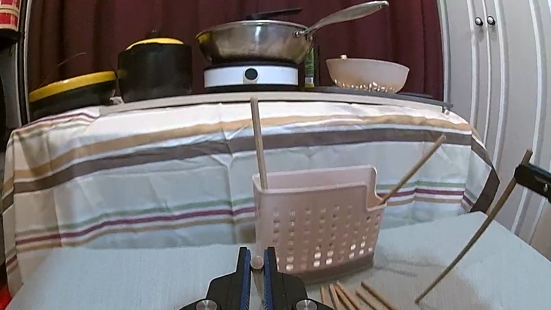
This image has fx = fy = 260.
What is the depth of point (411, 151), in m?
0.52
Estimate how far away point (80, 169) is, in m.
0.47
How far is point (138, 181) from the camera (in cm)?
50.0
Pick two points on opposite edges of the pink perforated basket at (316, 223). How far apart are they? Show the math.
True span ≈ 16.0 cm
Opposite edges: (317, 169), (325, 280)
Apparent span = √((325 − 317)² + (280 − 169)²) = 111 px
